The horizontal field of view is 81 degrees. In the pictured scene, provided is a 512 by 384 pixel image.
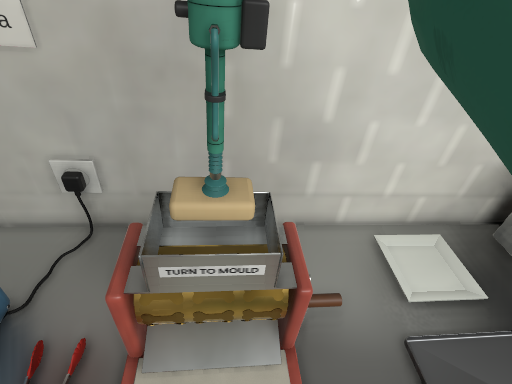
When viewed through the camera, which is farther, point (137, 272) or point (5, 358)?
point (5, 358)

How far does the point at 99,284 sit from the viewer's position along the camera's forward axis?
23.64 inches

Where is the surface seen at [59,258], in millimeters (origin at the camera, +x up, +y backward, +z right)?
(-141, -634, -417)

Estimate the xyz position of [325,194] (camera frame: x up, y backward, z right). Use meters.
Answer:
(-0.006, -0.723, 0.169)

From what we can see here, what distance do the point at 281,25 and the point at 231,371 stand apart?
22.05 inches

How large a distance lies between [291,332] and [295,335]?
1.5 centimetres

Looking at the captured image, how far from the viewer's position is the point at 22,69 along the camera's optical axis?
0.489 meters

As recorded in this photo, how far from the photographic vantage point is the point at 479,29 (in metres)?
0.022

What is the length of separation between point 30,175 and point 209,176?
0.486m

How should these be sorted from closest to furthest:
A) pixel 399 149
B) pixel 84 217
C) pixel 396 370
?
pixel 396 370 < pixel 399 149 < pixel 84 217

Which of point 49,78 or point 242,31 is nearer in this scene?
point 242,31

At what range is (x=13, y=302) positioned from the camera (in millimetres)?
557

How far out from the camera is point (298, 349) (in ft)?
1.752

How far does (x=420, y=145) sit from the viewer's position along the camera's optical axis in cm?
65.7

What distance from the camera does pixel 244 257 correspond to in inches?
14.13

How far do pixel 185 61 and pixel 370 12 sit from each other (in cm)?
31.3

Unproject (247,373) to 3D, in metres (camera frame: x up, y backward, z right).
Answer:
(-0.288, -0.473, -0.013)

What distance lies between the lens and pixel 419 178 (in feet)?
2.356

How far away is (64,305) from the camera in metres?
0.561

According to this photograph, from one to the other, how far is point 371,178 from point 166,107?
1.576ft

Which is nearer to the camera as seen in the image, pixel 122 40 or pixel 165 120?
pixel 122 40

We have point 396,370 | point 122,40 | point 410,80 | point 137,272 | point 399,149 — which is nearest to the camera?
point 137,272

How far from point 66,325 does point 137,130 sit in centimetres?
37.6
